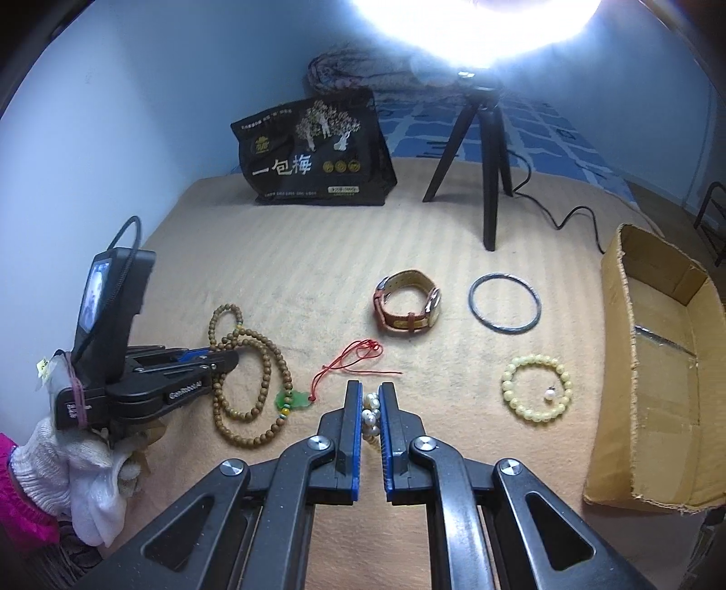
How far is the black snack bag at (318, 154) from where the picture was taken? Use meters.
0.341
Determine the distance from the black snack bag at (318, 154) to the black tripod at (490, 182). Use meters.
0.233
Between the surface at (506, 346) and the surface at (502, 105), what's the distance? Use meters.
1.054
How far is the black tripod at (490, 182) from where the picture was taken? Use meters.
0.250
